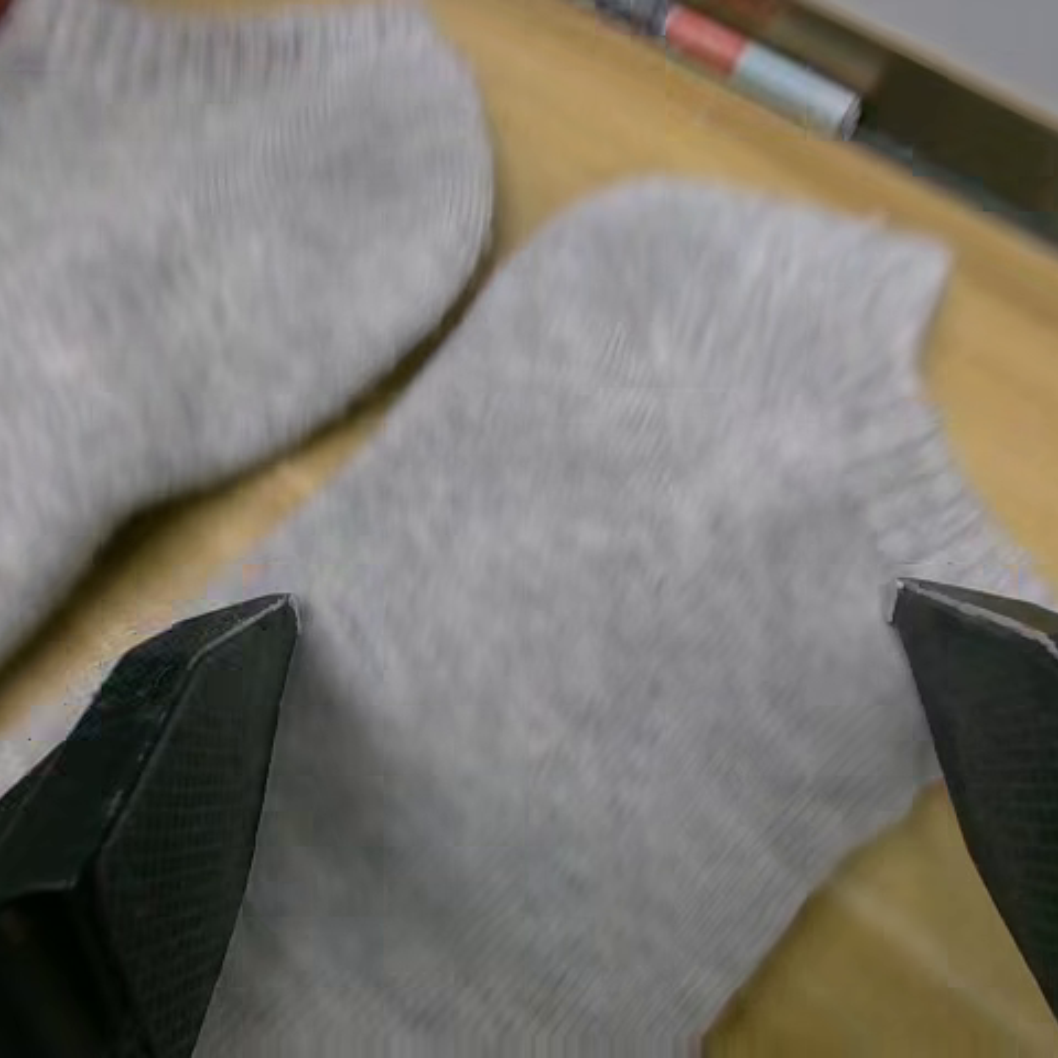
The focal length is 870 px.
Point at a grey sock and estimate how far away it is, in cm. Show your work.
Pixel: (600, 715)
Edge pixels: (361, 459), (821, 883)
Size in pixels = √((821 - 361)² + (883 - 459)²) = 626 px
Real size ≈ 7.8 cm
Distance = focal length · real size / size in pixels = 870 · 7.8 / 626 = 10.8 cm
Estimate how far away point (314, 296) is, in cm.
12.9
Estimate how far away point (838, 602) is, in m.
0.110
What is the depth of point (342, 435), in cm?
13.1
